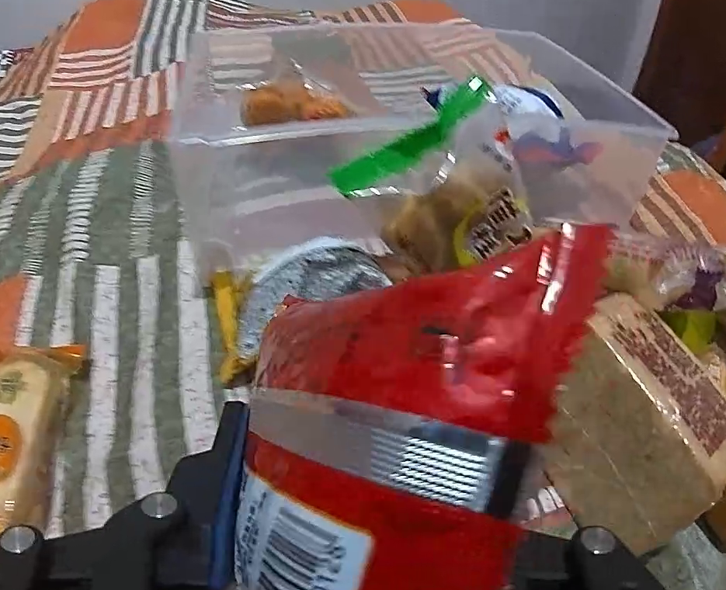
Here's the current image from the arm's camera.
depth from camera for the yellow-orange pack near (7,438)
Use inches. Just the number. 5.2
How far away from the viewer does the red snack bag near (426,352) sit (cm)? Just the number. 5.6
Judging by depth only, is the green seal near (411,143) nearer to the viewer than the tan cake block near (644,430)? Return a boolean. false
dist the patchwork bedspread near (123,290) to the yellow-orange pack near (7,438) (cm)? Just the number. 9.8
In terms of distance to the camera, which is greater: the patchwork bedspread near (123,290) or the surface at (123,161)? surface at (123,161)
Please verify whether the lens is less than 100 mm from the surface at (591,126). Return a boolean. false
